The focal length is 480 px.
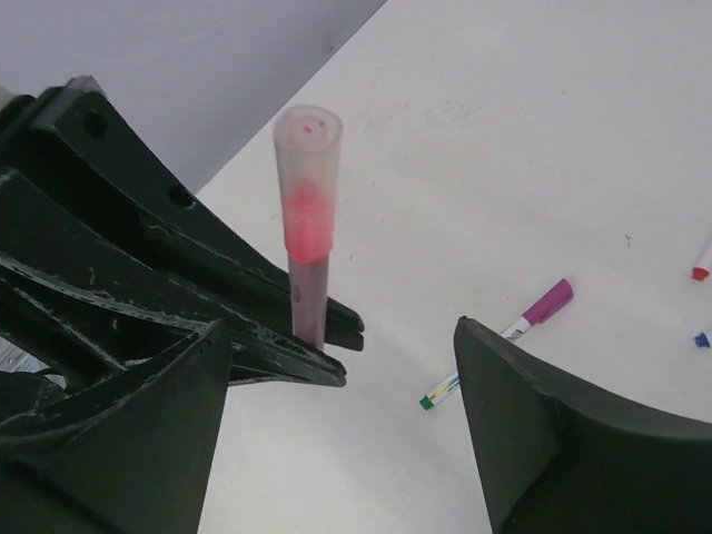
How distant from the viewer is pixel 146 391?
87mm

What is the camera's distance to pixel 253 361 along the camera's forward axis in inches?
6.35

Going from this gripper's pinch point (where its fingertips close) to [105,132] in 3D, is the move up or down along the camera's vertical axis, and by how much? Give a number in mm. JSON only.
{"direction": "up", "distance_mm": 60}

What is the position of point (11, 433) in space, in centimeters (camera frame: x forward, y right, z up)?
(6.2, -4.5, -2.2)

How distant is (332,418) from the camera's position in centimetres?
38.8

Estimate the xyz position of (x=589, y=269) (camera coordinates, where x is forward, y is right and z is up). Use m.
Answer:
(0.358, 0.173, -0.002)

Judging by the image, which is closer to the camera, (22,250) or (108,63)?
(22,250)

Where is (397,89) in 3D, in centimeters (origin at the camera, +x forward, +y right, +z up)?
(57.8, 5.0, 21.3)

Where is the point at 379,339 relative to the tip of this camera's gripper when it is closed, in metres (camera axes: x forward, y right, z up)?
(0.256, 0.023, -0.042)

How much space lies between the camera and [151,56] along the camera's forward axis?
0.629 m

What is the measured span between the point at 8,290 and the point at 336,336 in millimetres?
101

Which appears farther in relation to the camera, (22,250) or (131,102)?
(131,102)

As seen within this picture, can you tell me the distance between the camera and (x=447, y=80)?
544mm

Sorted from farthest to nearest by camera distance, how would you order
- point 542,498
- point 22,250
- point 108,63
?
point 108,63, point 22,250, point 542,498

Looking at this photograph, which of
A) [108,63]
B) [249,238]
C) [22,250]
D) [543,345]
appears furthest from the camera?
[108,63]

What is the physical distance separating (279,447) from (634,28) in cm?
50.6

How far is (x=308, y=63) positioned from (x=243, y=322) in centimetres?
71.0

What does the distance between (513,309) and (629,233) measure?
0.335 feet

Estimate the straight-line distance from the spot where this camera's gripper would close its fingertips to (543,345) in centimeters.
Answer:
24.2

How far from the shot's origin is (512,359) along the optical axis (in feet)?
0.345

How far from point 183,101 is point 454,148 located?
41.4cm

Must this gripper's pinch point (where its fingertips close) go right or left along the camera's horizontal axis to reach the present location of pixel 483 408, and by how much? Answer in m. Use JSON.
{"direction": "right", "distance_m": 0.035}

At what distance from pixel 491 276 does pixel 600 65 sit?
24.2cm

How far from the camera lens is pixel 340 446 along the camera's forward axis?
0.371 metres

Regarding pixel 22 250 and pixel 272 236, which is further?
pixel 272 236

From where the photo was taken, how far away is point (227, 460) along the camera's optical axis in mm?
410

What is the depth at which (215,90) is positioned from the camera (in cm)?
70.1
